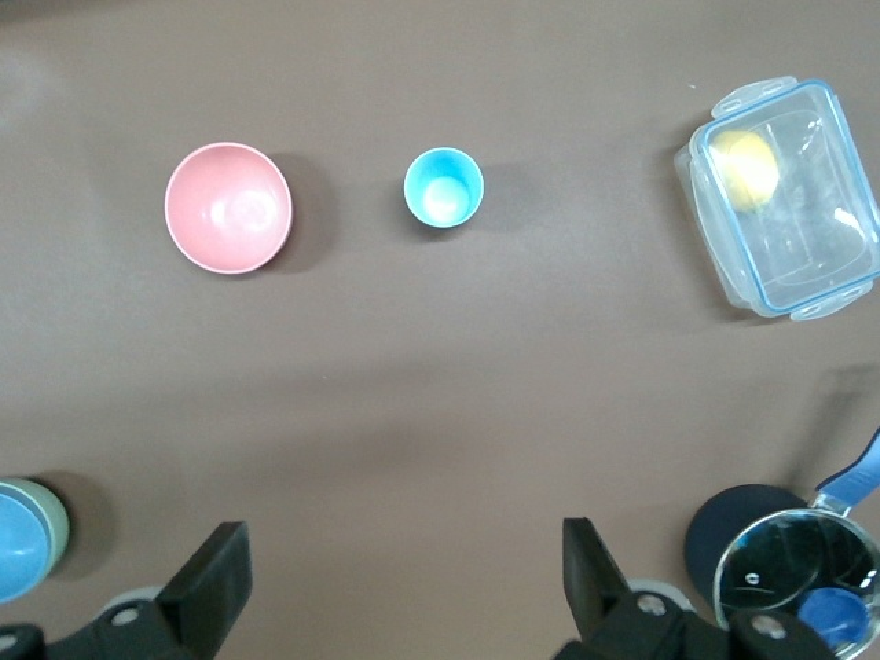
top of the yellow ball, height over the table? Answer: 3.6 cm.
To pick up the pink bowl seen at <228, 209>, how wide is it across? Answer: 13.5 cm.
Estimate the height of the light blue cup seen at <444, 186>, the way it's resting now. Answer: 3.3 cm.
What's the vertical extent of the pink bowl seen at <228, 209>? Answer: 3.0 cm.
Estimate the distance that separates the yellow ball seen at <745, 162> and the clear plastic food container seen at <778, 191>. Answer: 4.7 cm.
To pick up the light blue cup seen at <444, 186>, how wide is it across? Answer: 8.2 cm.
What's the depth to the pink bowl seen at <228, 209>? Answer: 59.3 cm.
